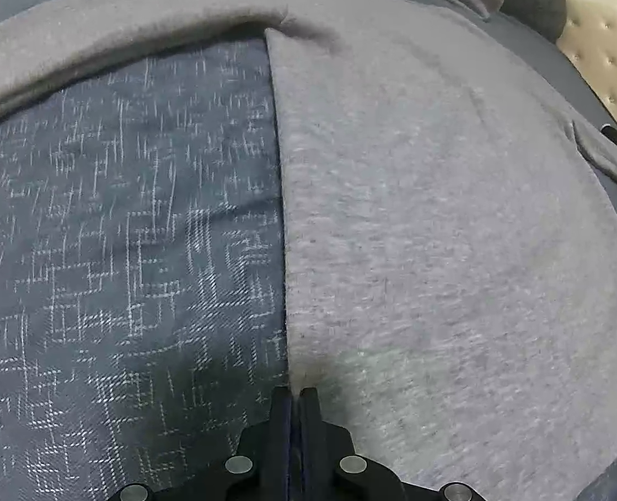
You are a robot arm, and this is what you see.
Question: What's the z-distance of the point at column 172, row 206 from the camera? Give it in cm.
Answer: 14.7

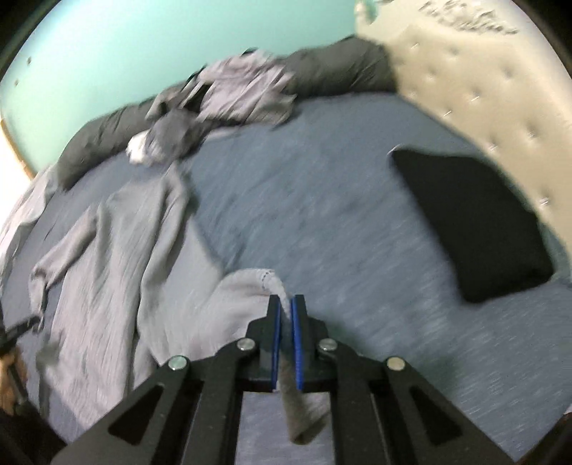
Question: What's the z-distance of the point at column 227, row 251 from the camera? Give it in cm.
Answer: 32.1

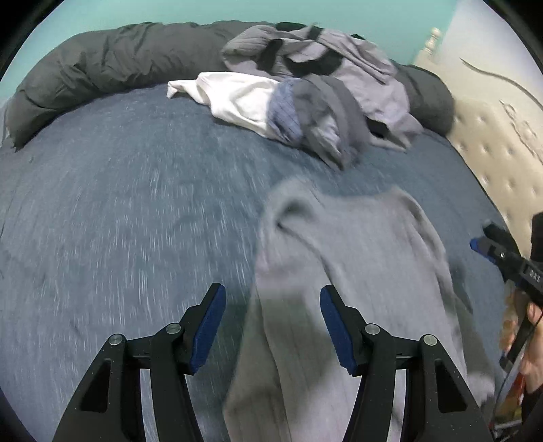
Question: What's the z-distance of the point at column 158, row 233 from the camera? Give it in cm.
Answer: 22.1

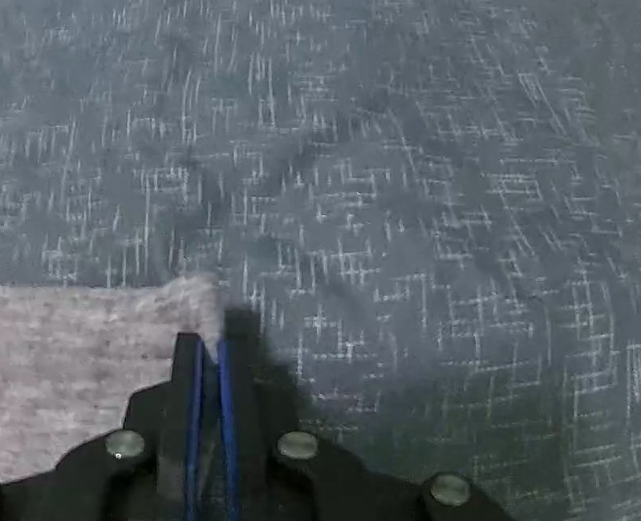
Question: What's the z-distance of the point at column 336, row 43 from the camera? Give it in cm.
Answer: 22.6

